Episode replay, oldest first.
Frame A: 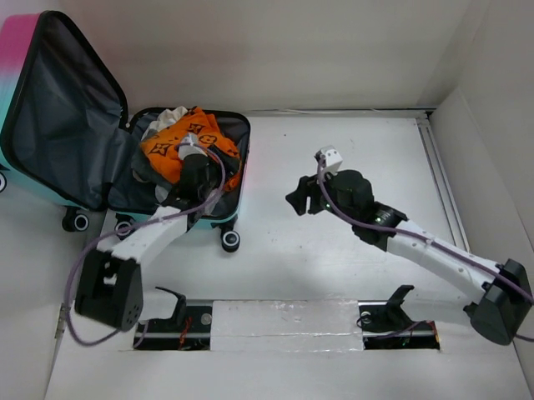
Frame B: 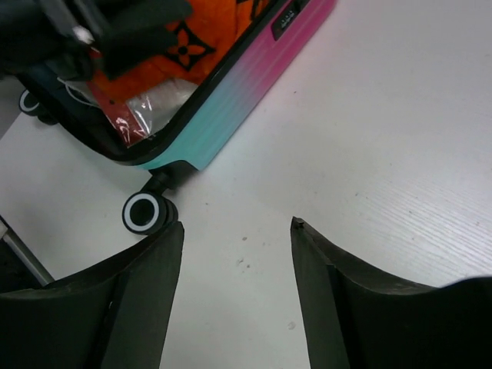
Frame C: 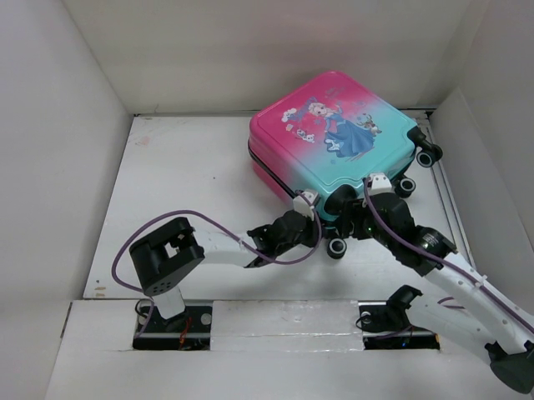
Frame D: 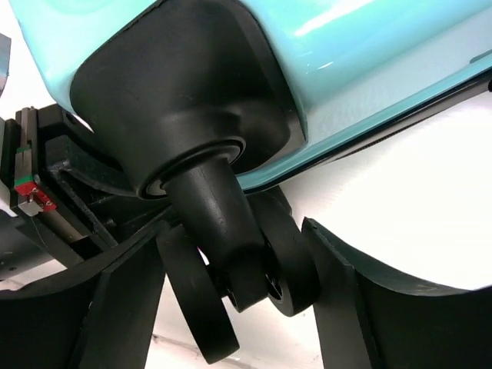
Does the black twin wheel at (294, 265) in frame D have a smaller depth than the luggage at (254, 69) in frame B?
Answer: Yes
